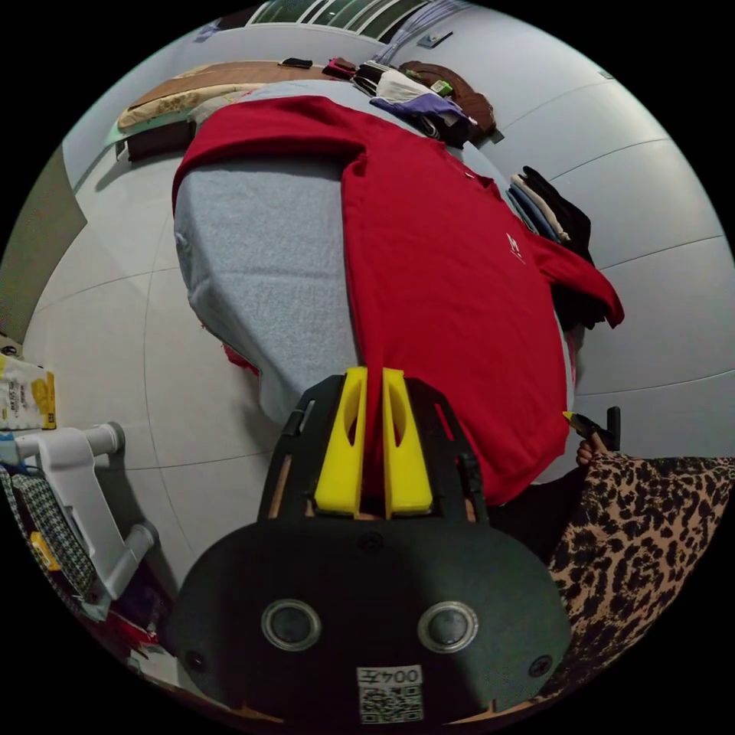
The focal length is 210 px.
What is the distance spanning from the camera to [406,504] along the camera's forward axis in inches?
2.39

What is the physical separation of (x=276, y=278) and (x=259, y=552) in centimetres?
16.5

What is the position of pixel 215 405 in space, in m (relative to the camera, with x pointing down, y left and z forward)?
(0.122, 0.611, 0.716)

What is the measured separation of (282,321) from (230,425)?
0.801m

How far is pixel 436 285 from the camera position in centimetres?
21.9

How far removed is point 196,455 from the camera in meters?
0.646

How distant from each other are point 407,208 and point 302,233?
0.149 metres

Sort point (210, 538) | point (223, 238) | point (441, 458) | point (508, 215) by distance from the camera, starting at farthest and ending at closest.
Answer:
point (210, 538) → point (508, 215) → point (223, 238) → point (441, 458)

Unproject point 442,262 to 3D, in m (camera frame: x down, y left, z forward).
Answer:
(-0.135, -0.088, 0.234)

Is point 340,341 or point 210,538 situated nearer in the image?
point 340,341

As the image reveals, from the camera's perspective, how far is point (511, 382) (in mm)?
274

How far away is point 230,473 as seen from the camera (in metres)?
0.701

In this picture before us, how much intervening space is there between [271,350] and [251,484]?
0.858 metres

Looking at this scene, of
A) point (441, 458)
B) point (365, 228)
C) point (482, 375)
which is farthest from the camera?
point (482, 375)

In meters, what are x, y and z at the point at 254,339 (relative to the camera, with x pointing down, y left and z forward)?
(-0.024, 0.082, 0.138)

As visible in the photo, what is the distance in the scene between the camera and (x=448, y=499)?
2.38 inches

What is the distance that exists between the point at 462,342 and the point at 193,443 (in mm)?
954

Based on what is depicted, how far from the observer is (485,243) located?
12.05 inches

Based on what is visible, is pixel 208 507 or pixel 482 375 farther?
pixel 208 507

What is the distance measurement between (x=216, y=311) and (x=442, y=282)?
0.767 feet

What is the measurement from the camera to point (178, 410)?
0.635 metres

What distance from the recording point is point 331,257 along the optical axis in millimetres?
171

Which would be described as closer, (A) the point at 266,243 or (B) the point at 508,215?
(A) the point at 266,243
